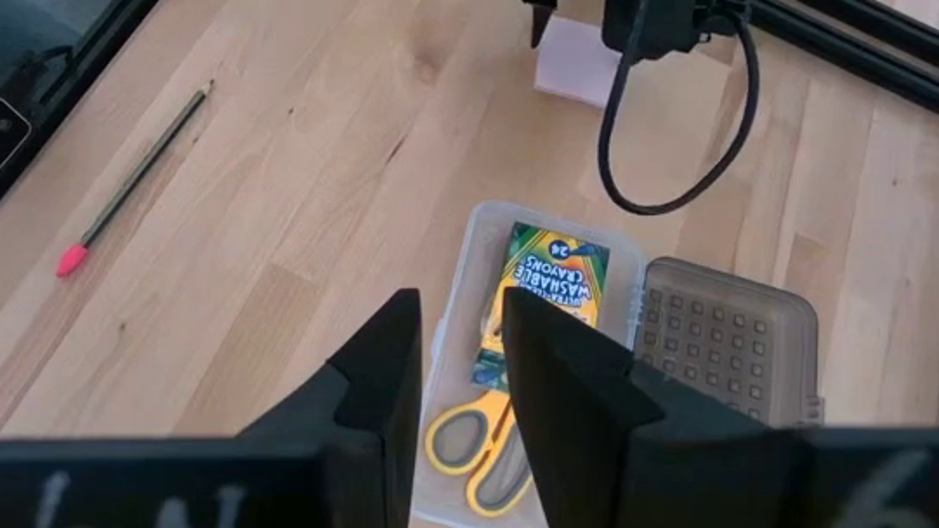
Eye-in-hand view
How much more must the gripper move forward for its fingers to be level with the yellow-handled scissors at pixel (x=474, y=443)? Roughly 8.5 inches
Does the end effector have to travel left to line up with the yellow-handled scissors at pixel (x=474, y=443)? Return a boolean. False
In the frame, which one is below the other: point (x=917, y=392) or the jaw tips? Point (x=917, y=392)
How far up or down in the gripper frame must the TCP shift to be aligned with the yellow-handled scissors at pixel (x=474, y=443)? Down by 8.9 inches
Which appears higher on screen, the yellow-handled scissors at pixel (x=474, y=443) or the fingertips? The fingertips
